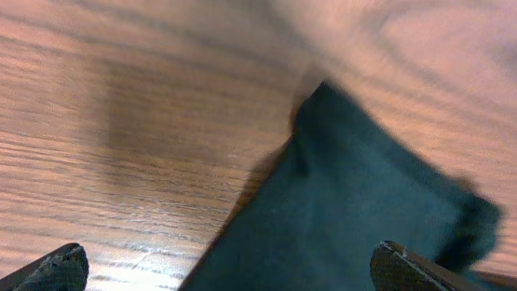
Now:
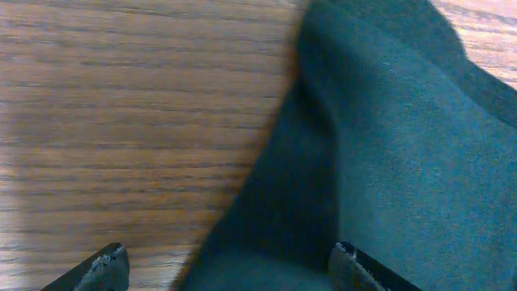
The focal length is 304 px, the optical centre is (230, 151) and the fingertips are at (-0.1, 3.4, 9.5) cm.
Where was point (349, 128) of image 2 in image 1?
[320, 171]
